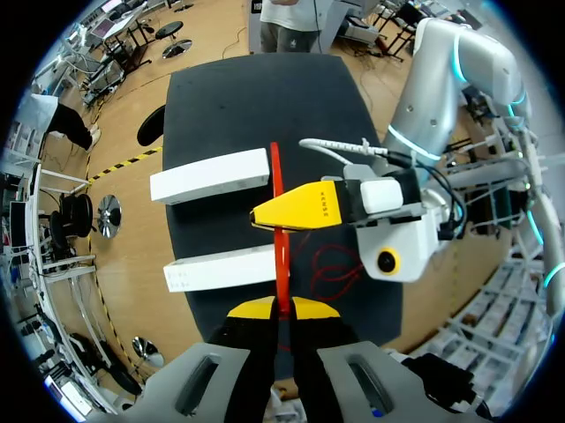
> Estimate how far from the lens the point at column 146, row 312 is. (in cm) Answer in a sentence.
The distance from the camera to the point at column 146, row 312 is 110.4 centimetres.
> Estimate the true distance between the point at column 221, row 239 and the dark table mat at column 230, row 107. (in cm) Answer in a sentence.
The 3D distance between the point at column 221, row 239 and the dark table mat at column 230, row 107 comes to 39.5 centimetres.
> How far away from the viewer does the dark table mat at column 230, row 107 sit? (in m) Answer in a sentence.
Seen from the camera, the dark table mat at column 230, row 107 lies at a depth of 0.480 metres.
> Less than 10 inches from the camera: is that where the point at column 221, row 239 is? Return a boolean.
false
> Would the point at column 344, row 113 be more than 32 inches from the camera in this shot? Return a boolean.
false
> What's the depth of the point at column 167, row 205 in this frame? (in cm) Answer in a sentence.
The point at column 167, row 205 appears at a camera distance of 45.0 centimetres.
